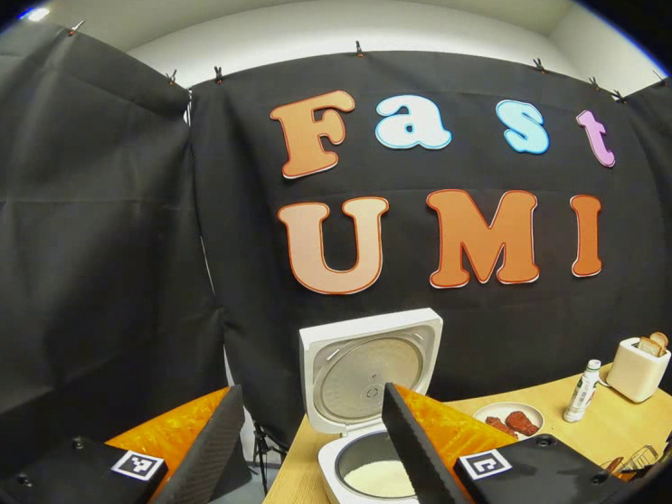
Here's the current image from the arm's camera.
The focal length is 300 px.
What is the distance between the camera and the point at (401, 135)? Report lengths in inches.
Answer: 30.5
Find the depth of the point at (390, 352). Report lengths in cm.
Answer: 36.6
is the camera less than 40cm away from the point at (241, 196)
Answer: no
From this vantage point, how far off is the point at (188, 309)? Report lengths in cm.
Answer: 74.2
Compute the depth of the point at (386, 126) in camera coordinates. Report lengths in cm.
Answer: 77.9
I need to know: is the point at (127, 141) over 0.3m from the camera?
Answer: yes
